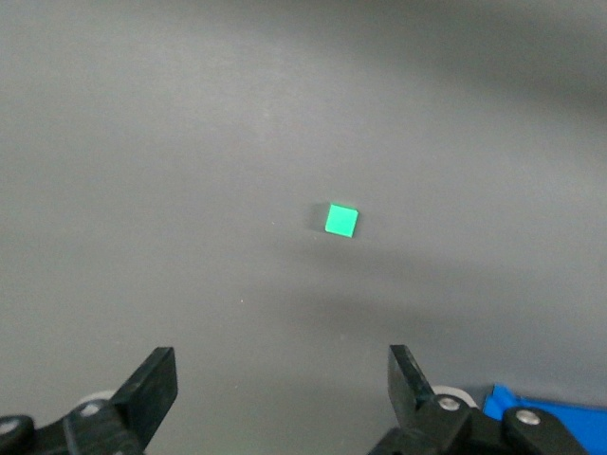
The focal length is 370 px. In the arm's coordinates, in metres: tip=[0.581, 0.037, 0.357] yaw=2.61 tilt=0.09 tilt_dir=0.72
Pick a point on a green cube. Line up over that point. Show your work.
Green cube: pixel (341, 219)
Spot straight below the gripper: (306, 232)
Error right in the image ~ 0.048 m
Error up in the image ~ 0.019 m
Image right, in the arm's axes = (cos(yaw), sin(yaw)) = (cos(2.61), sin(2.61)) = (-0.862, 0.507)
Image up, in the arm's axes = (-sin(yaw), cos(yaw)) = (-0.507, -0.862)
Move = error right * image right + error up * image up = 0.048 * (-0.862, 0.507) + 0.019 * (-0.507, -0.862) = (-0.051, 0.008) m
New position = tip + move = (0.581, 0.037) + (-0.051, 0.008) = (0.530, 0.045) m
Distance to move = sqrt((-0.051)**2 + 0.008**2) = 0.052 m
Lined up before moving (within 0.02 m)? 0.052 >= 0.02, so no
